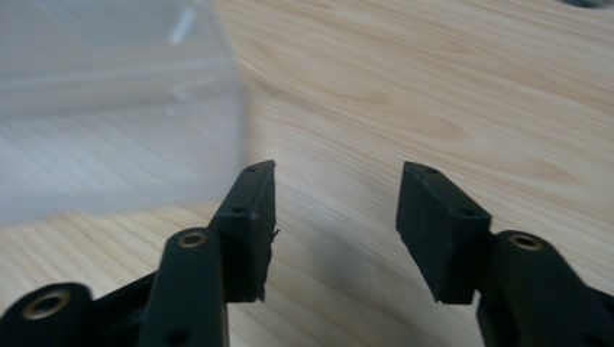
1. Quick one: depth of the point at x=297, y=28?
21.2 centimeters.
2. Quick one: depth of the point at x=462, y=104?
16.8 centimeters.
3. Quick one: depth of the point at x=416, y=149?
15.5 centimeters.
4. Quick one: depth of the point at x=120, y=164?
16.1 centimeters.
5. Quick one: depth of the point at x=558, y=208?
13.5 centimeters.
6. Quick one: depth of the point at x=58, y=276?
13.2 centimeters.
